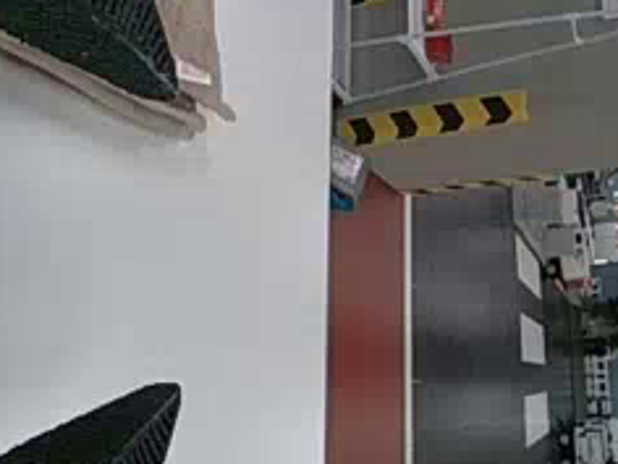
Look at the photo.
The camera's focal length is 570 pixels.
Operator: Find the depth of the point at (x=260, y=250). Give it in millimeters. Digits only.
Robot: 458
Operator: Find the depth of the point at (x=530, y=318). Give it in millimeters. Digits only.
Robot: 6876
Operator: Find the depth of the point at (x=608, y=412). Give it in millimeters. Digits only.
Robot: 11985
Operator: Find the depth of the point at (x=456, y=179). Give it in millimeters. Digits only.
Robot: 2771
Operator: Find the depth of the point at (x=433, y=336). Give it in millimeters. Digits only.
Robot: 3447
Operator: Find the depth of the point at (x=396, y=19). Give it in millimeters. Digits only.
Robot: 2393
